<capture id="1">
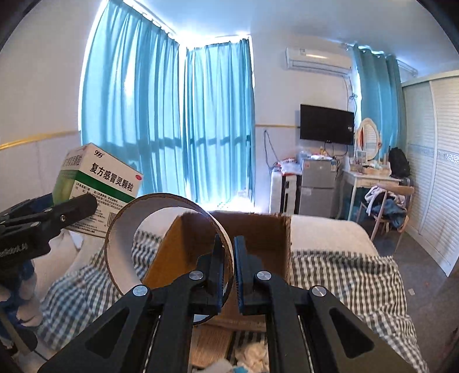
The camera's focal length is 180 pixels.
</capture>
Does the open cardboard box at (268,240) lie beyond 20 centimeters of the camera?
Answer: Yep
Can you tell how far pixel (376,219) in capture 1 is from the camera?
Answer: 117.8 centimeters
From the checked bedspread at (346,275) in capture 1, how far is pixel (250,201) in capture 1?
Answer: 183.9 centimeters
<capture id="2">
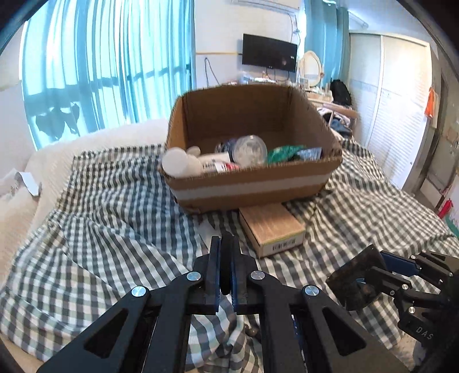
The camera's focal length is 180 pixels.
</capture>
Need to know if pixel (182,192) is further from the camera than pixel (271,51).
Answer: Nope
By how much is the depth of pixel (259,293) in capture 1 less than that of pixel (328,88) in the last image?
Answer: 172.0 centimeters
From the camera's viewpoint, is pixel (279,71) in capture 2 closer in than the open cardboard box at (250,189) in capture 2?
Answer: Nope
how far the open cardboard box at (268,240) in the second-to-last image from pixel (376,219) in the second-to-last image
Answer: 142.9 centimeters
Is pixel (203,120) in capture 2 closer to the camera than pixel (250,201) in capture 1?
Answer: Yep
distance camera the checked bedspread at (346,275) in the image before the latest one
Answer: 33.8 centimeters
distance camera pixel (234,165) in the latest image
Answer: 28.4 centimeters
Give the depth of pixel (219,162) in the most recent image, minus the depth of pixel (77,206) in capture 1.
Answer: 17.6 centimeters
